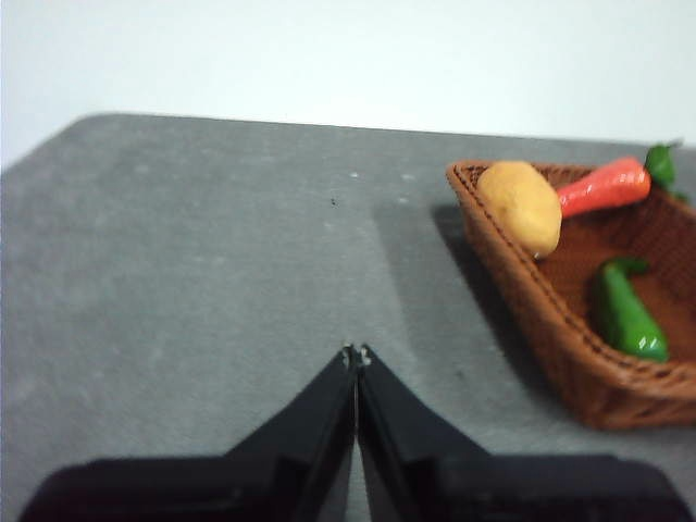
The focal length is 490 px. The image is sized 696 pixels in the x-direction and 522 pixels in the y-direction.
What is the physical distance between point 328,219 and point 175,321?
192mm

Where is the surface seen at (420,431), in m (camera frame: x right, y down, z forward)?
(0.011, 0.029, 0.086)

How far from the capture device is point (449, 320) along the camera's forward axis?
1.157 feet

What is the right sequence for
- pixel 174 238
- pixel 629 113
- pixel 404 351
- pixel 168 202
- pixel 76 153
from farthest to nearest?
pixel 629 113 → pixel 76 153 → pixel 168 202 → pixel 174 238 → pixel 404 351

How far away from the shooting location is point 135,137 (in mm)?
614

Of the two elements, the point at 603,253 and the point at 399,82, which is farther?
the point at 399,82

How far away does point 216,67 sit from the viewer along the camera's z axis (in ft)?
2.210

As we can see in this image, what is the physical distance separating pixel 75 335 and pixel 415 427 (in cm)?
28.1

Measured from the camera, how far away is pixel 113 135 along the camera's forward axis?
61.3cm

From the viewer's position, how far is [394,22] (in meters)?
0.668

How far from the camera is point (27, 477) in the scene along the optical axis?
22.2 centimetres

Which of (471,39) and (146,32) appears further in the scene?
(471,39)

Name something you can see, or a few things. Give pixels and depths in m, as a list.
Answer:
- potato (522,206): 0.380 m
- wicker basket (566,348): 0.248 m
- red-orange carrot (601,187): 0.438 m
- pepper (626,311): 0.311 m

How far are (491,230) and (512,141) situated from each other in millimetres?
453

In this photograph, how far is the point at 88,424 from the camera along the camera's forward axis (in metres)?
0.249

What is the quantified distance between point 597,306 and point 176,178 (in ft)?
1.348

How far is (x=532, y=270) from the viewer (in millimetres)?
298

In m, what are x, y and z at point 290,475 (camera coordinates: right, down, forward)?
(-0.008, 0.027, 0.062)
